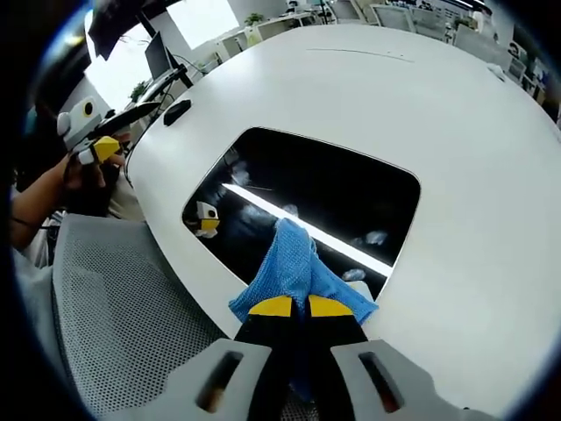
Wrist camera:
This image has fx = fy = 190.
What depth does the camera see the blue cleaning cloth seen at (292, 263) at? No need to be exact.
11 cm
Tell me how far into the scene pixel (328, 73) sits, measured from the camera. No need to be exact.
27 cm
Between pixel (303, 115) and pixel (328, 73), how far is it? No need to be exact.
15 cm
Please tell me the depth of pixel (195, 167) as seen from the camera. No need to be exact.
25 cm
